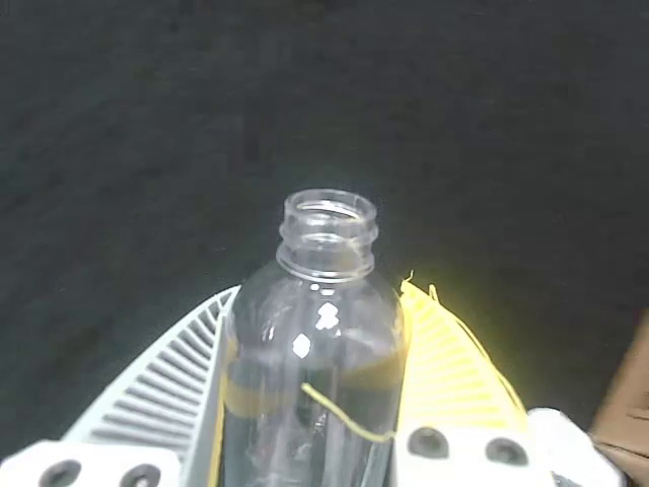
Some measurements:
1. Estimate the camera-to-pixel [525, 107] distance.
9.2 in
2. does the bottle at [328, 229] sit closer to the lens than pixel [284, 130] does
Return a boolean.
true
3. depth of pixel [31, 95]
7.4 in
